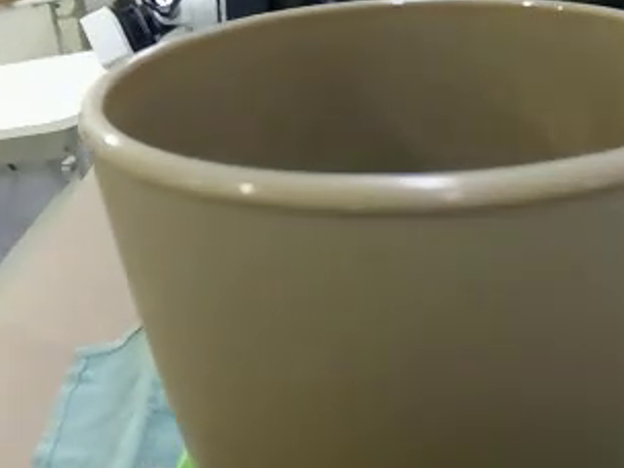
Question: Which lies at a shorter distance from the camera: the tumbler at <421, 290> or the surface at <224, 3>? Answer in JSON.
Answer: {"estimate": "tumbler at <421, 290>"}

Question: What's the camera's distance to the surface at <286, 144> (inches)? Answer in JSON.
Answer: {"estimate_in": 5}

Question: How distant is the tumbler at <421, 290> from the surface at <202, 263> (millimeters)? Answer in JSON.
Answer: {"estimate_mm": 20}

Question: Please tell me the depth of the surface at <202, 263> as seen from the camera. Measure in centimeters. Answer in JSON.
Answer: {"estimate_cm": 7}

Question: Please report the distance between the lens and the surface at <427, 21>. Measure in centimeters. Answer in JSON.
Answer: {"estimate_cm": 12}

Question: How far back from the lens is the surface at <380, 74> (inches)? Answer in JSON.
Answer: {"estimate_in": 5}

